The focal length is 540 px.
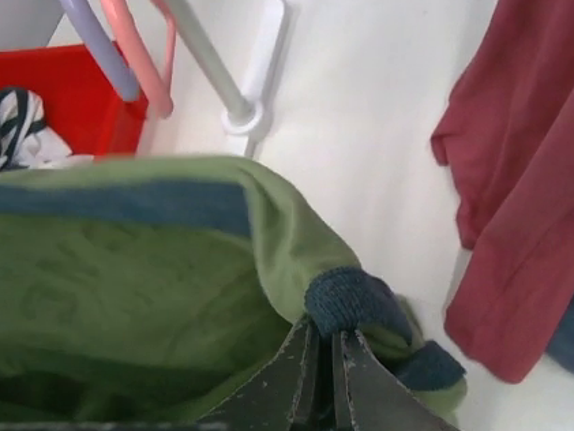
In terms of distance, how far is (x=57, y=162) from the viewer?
71.6 cm

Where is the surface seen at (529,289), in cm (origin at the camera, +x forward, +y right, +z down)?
(44.4, 21.2, 6.4)

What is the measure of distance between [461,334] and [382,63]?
0.356 m

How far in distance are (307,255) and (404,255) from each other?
1.432 feet

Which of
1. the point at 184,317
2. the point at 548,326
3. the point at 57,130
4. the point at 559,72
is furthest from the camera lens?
the point at 57,130

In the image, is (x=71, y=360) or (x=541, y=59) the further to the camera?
(x=541, y=59)

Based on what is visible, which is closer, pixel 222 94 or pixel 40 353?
pixel 40 353

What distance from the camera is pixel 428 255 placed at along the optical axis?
0.554 metres

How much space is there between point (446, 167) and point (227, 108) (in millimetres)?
265

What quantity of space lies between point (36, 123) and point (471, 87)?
587mm

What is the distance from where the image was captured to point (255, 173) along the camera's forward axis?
0.542ft

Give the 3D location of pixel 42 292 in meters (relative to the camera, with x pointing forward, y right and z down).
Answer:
(0.205, -0.090, 0.029)

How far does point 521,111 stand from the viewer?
44.1 centimetres

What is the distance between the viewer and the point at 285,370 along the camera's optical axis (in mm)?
99

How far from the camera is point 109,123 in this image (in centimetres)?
66.4

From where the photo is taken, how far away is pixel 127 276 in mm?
202

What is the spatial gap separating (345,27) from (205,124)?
0.225m

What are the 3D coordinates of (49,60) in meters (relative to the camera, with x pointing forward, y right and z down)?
(0.752, -0.312, -0.204)

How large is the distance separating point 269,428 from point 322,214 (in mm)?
545

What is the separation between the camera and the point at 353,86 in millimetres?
672

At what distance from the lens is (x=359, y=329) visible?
0.128m

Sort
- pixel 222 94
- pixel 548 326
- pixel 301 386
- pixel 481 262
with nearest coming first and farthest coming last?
pixel 301 386 < pixel 548 326 < pixel 481 262 < pixel 222 94

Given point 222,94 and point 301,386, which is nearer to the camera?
point 301,386
